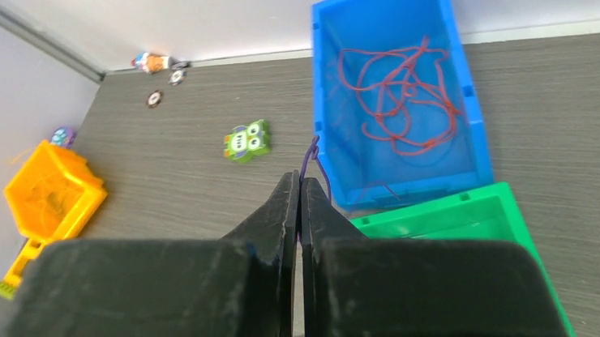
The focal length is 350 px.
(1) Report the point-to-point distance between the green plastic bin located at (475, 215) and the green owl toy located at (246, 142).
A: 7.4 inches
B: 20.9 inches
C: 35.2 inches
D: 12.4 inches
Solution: D: 12.4 inches
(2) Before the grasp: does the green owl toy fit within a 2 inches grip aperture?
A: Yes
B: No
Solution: B: No
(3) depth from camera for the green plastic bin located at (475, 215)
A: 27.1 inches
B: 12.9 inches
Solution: B: 12.9 inches
